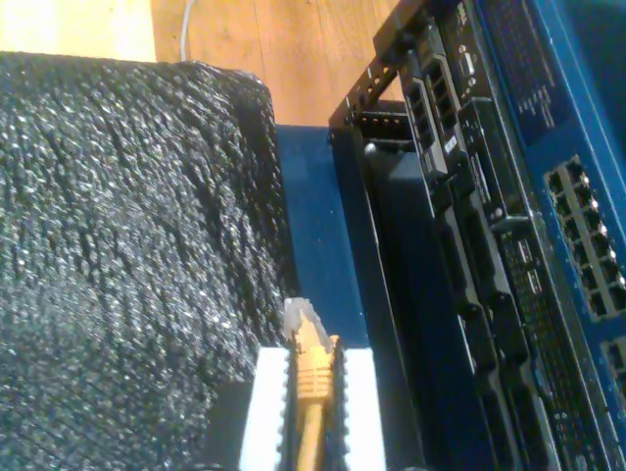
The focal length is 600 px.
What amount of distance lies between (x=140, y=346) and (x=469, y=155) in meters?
0.252

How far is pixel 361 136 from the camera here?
569mm

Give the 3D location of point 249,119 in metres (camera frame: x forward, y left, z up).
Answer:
(0.501, 0.053, 0.097)

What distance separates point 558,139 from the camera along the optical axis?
0.336 m

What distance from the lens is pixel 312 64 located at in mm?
1745

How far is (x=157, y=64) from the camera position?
19.08 inches

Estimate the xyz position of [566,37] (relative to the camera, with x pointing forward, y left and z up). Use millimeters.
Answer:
(347, -147, 115)

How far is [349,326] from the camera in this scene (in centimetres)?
52.9

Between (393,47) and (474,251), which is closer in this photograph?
(474,251)

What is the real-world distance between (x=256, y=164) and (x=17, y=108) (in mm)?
177

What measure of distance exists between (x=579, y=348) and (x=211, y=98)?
0.332 meters

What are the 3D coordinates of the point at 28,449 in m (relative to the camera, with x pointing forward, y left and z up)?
(0.363, 0.171, -0.129)

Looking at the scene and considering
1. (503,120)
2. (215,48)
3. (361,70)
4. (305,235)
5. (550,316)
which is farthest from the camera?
(361,70)

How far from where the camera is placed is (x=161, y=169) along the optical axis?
17.79 inches

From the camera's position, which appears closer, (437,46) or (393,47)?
(437,46)

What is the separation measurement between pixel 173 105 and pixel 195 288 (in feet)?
0.488

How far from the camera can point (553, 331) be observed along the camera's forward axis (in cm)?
32.7

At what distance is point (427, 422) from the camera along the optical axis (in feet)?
1.596

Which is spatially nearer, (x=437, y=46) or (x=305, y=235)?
(x=437, y=46)

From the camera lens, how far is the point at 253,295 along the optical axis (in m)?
0.452

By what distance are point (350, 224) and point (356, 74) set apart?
52.28 inches

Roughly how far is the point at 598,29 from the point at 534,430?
240 mm

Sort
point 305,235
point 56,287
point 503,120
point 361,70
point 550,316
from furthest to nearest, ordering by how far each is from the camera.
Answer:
point 361,70, point 305,235, point 56,287, point 503,120, point 550,316
